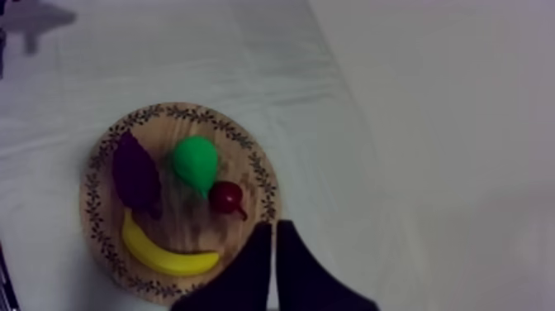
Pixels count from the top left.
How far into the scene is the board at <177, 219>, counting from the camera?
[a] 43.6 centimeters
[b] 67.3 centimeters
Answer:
a
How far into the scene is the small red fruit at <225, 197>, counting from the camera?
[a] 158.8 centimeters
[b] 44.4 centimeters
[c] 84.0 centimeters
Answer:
b
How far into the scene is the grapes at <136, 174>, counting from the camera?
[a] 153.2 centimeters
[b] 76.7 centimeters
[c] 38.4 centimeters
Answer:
c
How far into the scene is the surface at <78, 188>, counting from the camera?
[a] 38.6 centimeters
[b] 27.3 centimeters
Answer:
a
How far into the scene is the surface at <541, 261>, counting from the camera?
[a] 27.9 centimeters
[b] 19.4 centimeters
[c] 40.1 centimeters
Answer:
c
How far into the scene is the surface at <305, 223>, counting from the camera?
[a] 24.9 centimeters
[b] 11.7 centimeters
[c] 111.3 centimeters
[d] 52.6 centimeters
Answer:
d
